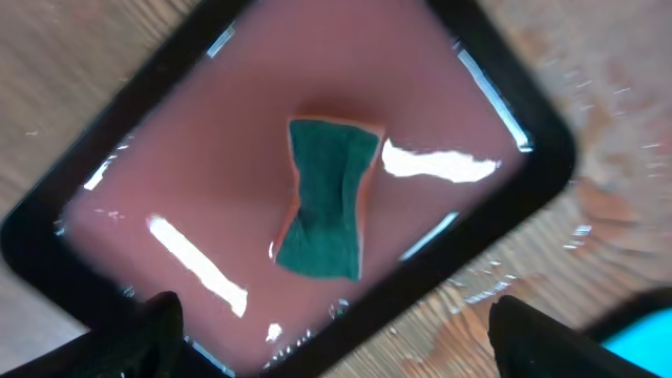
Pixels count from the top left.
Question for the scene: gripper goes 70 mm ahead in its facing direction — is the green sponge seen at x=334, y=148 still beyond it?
yes
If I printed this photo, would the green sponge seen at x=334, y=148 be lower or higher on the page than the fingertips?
higher
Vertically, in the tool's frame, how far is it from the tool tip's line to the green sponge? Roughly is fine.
up 13 mm
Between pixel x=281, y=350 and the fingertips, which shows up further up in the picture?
the fingertips
